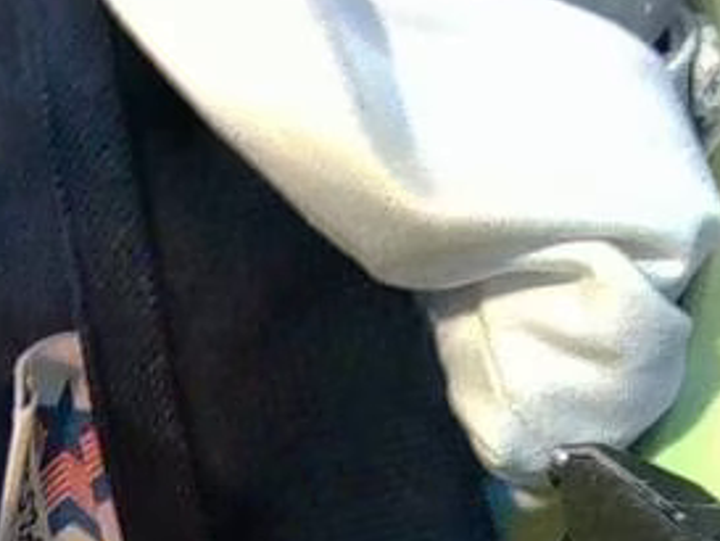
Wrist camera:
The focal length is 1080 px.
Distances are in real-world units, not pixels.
Question: Distance between the spot at pixel x=407, y=413 and the spot at pixel x=676, y=238 please
Use a full sentence.
Answer: The spot at pixel x=676, y=238 lies at a distance from the spot at pixel x=407, y=413 of about 3.4cm.

Question: is the spot at pixel x=676, y=238 closer than 30cm to the camera
True or false?
Answer: true

Question: What's the camera depth reading for the spot at pixel x=716, y=278? Use a full sentence.
Answer: Along the camera's viewing axis, the spot at pixel x=716, y=278 is 13.7cm out.

Question: how far away is the spot at pixel x=581, y=333 from the camera in this shot
Tell me briefly.
Answer: The spot at pixel x=581, y=333 is at a depth of 11.9cm.

Question: Camera distance of the spot at pixel x=196, y=236? Use a full sentence.
Answer: The spot at pixel x=196, y=236 lies at roughly 12.9cm from the camera.

Question: Based on this photo, what's the distance between the spot at pixel x=164, y=135 and the spot at pixel x=716, y=278? Use a full sentence.
Answer: The vector from the spot at pixel x=164, y=135 to the spot at pixel x=716, y=278 has a length of 6.8cm.

Question: what is distance between the spot at pixel x=581, y=333 and the spot at pixel x=286, y=352
Use a full sentence.
Answer: The spot at pixel x=581, y=333 and the spot at pixel x=286, y=352 sit about 3.3cm from each other.

